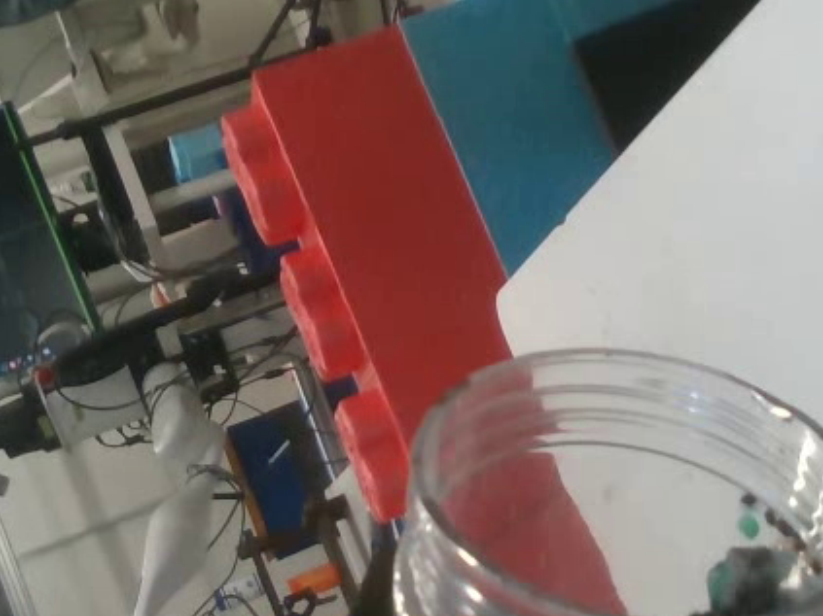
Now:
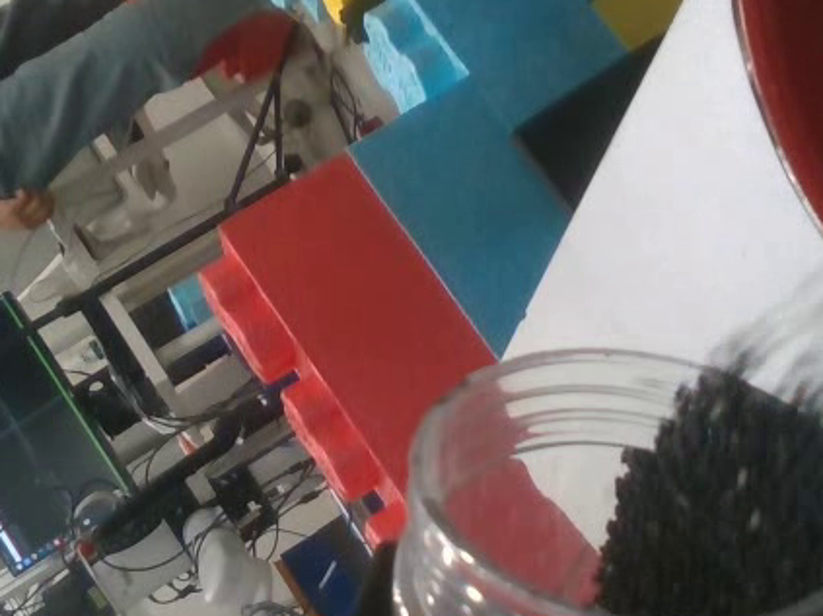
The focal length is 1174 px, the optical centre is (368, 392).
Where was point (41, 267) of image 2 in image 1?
[49, 83]
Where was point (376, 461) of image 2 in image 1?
[362, 344]
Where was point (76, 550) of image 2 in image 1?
[33, 376]
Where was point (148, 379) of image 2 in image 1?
[136, 222]
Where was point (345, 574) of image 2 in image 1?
[294, 458]
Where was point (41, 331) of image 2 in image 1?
[36, 149]
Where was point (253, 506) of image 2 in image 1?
[219, 370]
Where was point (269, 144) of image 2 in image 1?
[303, 11]
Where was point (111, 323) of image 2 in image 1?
[110, 157]
